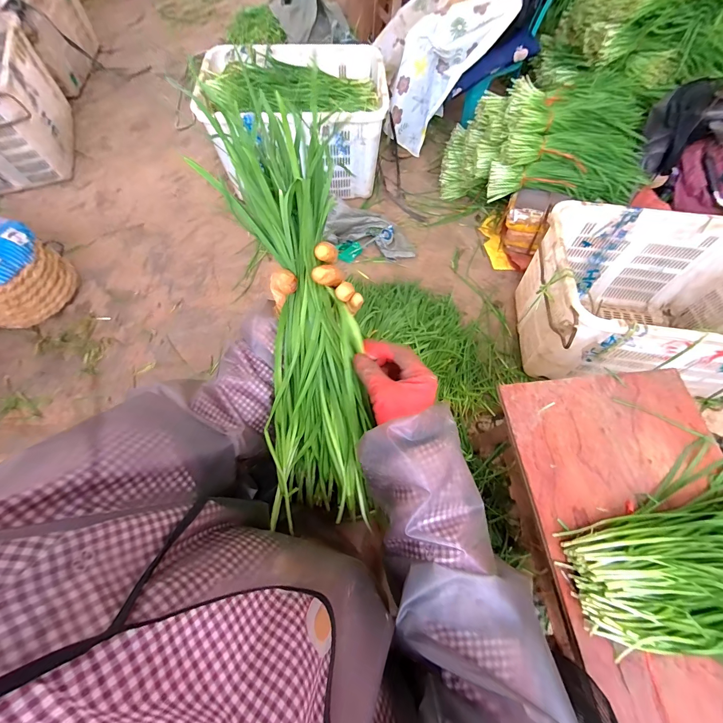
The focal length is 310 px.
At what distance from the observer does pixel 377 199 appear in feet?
4.679

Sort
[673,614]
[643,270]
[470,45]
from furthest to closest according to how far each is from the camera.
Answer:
[470,45]
[643,270]
[673,614]

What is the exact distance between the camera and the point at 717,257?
1.055 meters

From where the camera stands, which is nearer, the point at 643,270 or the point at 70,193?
the point at 643,270

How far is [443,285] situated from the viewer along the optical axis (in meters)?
1.242

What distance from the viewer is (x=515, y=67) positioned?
53.00 inches

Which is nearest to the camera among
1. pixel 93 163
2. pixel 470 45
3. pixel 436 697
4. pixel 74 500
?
pixel 74 500

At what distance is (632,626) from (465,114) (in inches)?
76.38

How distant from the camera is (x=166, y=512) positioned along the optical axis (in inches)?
9.16

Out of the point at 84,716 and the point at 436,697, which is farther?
the point at 436,697

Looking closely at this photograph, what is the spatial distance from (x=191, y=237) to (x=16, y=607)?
4.622ft

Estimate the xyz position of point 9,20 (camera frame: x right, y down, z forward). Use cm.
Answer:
(-140.5, -136.3, 124.3)

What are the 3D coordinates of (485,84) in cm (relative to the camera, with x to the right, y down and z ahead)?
(56.7, -126.5, 141.8)

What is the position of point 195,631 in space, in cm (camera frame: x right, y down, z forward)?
(-10.4, 16.9, 19.5)

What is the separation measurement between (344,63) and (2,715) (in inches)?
70.78

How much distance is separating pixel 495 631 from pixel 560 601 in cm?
36.2

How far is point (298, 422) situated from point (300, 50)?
1.589 metres

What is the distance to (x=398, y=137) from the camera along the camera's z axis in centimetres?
142.0

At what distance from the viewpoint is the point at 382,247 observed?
125.5cm

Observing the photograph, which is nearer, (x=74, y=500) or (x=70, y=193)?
(x=74, y=500)

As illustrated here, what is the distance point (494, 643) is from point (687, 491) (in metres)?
0.571

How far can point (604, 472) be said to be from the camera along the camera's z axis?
0.571m

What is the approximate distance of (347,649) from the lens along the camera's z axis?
20.4 cm
